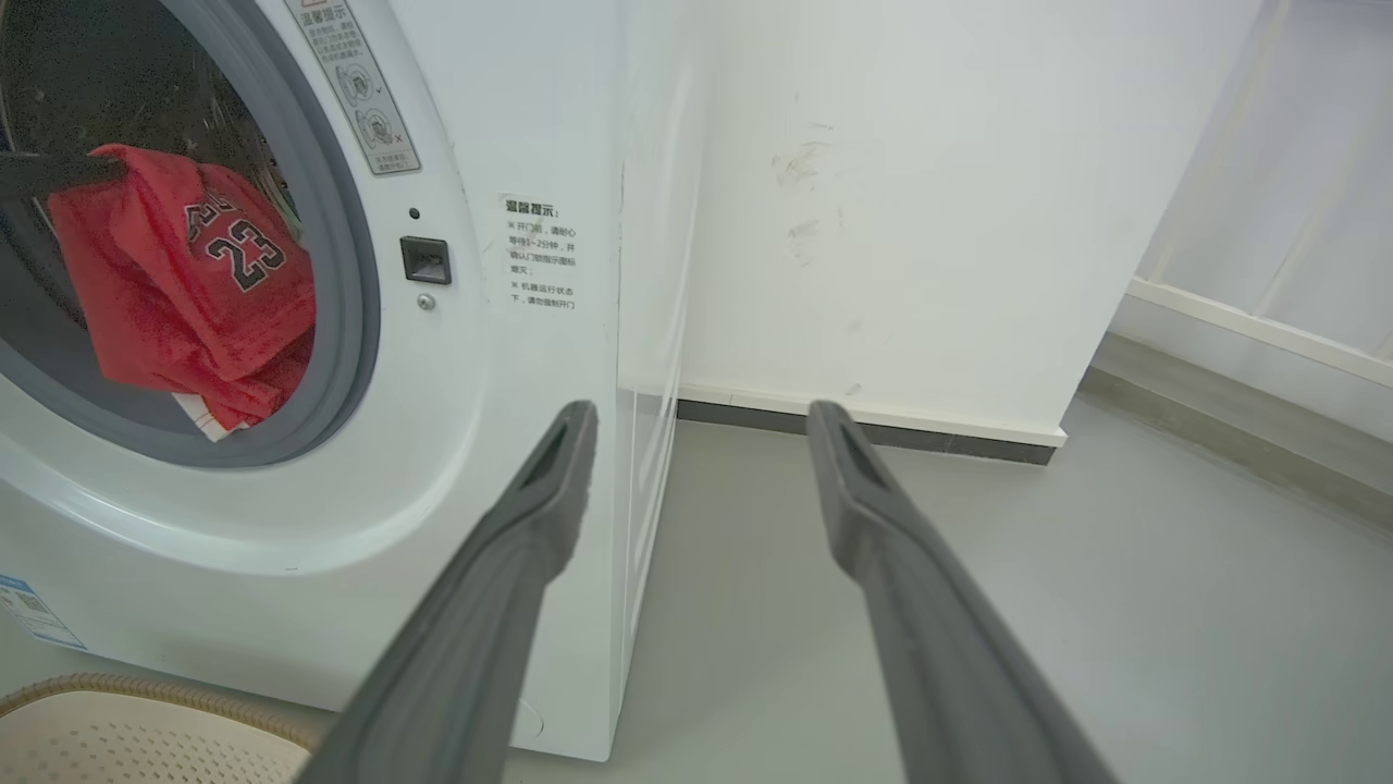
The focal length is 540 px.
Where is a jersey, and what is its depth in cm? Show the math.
Position in the image: (185, 283)
Endpoints: (149, 150), (243, 426)
Size in the image = √((243 - 149)² + (426 - 150)²) = 292 px
Actual size ≈ 16.3 cm
Distance from the camera = focal length · actual size / size in the image = 540 · 16.3 / 292 = 30.1 cm
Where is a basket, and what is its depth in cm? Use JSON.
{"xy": [132, 731], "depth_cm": 39.4}
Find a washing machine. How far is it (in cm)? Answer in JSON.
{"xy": [512, 436], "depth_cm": 29.3}
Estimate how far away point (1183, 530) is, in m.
0.863
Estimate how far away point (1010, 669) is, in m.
0.062
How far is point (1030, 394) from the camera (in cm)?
90.7
